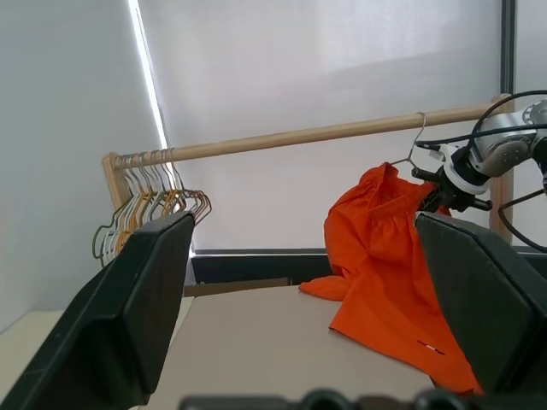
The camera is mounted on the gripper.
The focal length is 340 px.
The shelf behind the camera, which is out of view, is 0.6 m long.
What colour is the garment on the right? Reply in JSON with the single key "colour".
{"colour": "orange"}
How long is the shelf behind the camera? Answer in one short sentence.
The shelf behind the camera is 0.6 m long.
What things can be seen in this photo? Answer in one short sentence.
There is a wooden rail with wire hangers, a bright garment, a table, another robot arm with black cables, and two dark gripper fingers.
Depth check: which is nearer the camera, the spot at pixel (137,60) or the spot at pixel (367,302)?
spot at pixel (367,302)
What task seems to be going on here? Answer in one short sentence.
The robot seems to be putting a piece of clothing on a hanger or taking it off one.
